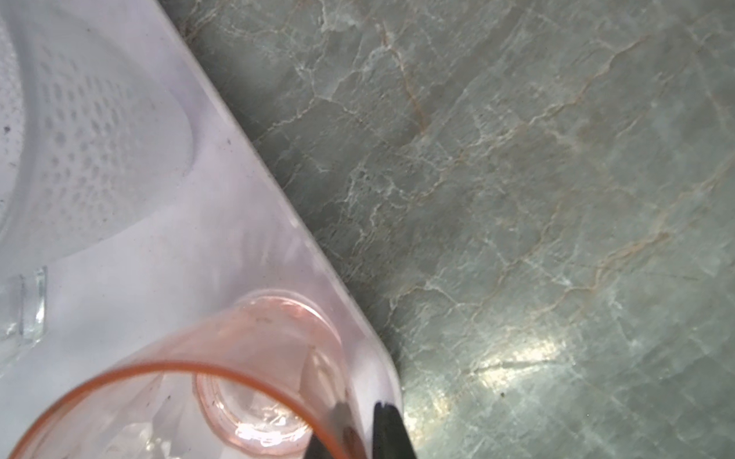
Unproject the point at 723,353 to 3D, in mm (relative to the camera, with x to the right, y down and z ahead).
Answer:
(125, 40, 144)

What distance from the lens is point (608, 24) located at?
0.442 ft

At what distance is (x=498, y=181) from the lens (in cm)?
14.3

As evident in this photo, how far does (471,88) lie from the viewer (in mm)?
140

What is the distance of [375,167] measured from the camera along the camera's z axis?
14.6 cm

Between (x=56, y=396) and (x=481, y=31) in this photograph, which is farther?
(x=56, y=396)

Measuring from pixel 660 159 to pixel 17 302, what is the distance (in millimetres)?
255

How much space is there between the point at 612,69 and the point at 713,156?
0.044 meters

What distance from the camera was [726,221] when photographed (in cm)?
13.9

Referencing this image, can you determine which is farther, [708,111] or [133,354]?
[133,354]

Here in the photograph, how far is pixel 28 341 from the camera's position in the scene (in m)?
0.163

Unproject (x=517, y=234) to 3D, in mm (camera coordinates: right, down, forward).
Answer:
(54, 1, 145)

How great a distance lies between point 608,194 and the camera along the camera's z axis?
0.463 feet

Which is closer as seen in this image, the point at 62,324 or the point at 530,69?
the point at 530,69

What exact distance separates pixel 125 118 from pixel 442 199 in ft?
0.340

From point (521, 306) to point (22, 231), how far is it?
14.7 cm

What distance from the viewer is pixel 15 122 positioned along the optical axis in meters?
0.069

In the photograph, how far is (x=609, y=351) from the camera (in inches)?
5.79

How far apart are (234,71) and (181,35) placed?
2.5 cm

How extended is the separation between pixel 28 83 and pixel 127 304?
0.108 metres

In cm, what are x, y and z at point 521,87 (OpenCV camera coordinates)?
(5.5, -4.8, 13.9)
